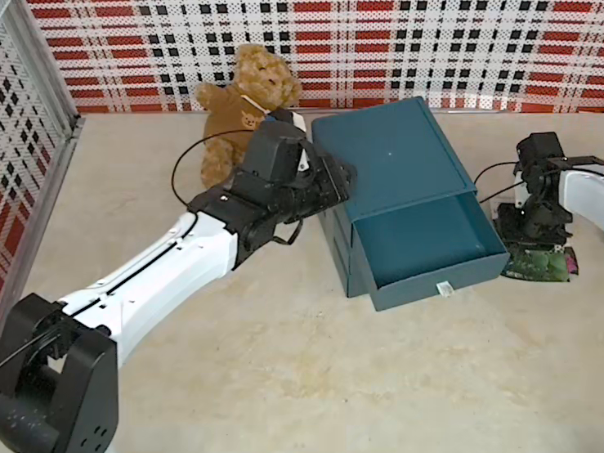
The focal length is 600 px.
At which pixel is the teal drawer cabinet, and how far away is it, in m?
(413, 218), 0.811 m
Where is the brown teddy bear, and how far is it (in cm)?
(264, 82), 111.7 cm
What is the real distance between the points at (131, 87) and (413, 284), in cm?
77.8
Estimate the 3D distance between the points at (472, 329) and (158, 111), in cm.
77.5
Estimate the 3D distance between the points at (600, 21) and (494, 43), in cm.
19.3
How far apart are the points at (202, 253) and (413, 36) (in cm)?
73.5
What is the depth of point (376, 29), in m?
1.146
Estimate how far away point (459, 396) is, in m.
0.872
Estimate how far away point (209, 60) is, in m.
1.197
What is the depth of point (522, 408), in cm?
87.4
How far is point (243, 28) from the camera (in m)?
1.133
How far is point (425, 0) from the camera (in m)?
1.093
